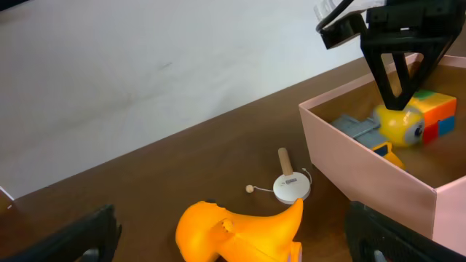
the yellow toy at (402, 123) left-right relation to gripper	right
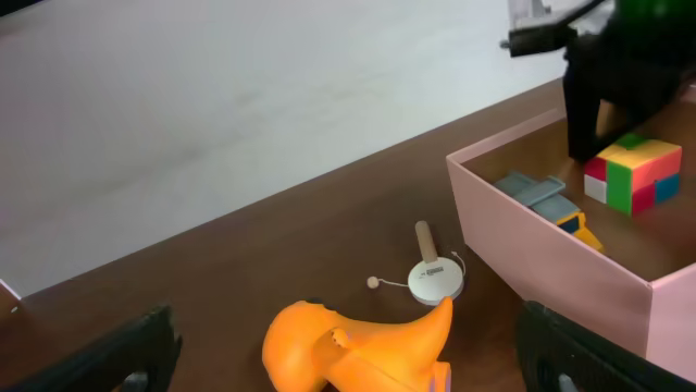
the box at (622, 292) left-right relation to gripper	right
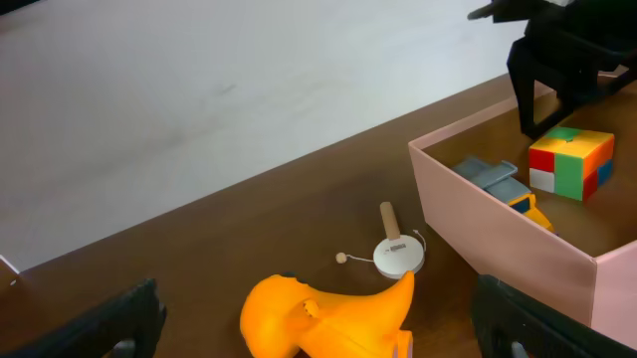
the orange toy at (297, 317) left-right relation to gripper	left
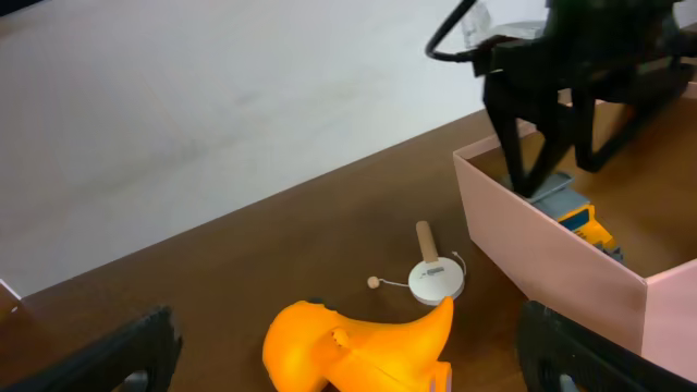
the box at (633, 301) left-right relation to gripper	right
